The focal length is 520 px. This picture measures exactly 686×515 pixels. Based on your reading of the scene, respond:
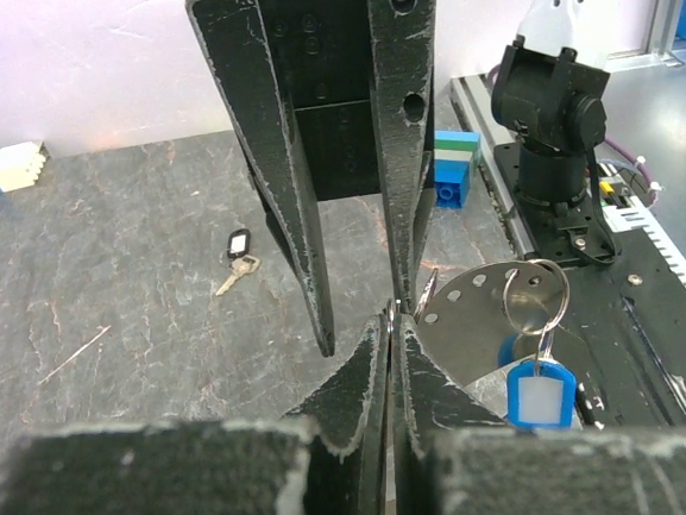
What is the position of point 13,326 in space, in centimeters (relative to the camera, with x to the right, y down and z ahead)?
(-30.1, 6.4, 50.6)

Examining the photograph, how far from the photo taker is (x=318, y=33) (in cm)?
17.1

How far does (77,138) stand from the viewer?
2.603 ft

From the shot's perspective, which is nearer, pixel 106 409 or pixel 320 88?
pixel 320 88

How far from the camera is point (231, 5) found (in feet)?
0.508

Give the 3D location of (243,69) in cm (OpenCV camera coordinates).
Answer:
(-3.0, -5.8, 16.4)

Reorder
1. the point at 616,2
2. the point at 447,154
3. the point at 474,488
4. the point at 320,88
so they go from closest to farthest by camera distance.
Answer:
the point at 474,488 < the point at 320,88 < the point at 616,2 < the point at 447,154

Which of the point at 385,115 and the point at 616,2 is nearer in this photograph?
the point at 385,115

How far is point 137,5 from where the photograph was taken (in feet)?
2.193

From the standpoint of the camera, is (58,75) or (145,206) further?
(58,75)

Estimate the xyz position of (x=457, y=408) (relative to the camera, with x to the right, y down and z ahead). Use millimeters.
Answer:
(19, 25, 82)

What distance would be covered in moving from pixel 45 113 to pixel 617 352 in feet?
2.583

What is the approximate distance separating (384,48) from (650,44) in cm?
69.8

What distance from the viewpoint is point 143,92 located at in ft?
2.439

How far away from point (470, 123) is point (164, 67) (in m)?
0.416

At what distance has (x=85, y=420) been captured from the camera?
40.8cm

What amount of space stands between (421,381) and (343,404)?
17 mm

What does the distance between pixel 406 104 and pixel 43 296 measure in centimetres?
48.3

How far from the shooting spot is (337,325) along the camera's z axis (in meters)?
0.429

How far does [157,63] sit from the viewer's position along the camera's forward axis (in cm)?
71.7

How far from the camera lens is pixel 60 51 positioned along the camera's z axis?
708mm

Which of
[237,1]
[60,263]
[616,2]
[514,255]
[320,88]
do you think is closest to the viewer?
[237,1]

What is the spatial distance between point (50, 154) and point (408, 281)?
0.788 metres
